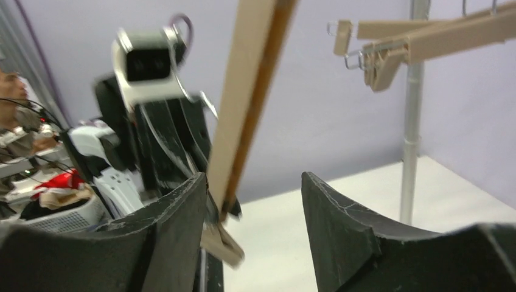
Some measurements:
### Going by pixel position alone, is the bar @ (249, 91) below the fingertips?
no

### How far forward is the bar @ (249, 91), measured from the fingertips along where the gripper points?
around 0.027 m

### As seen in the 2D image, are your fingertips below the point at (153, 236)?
no

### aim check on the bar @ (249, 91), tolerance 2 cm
no

